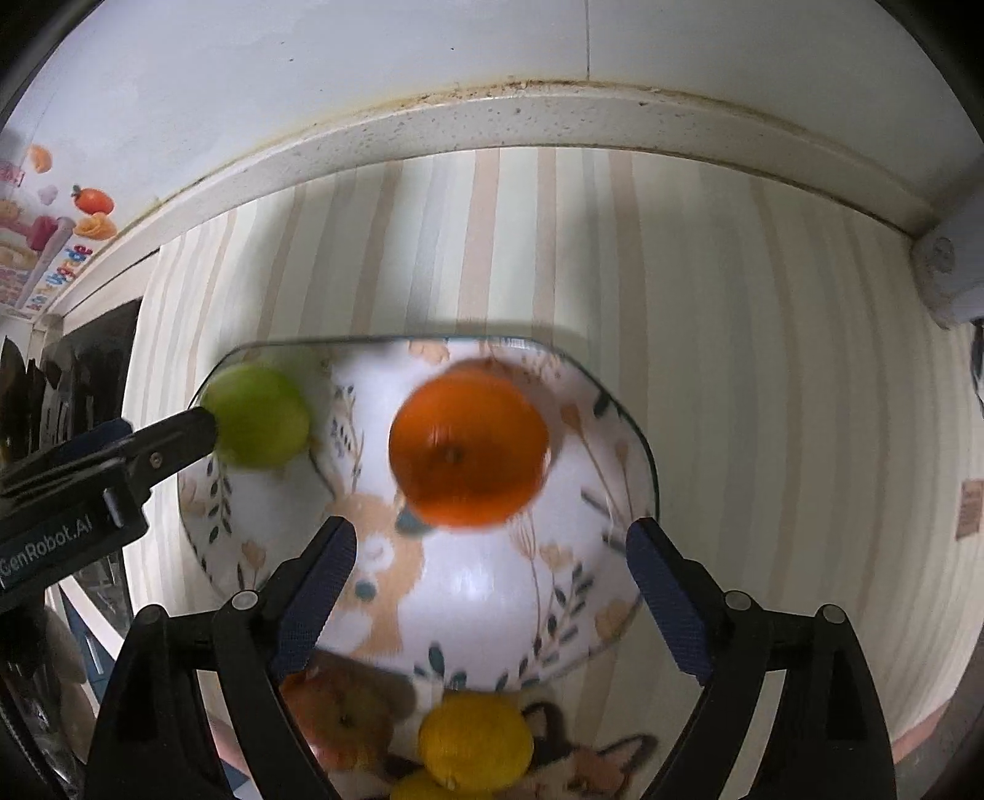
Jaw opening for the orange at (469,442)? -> Around 5.7 cm.
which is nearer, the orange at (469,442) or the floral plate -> The orange.
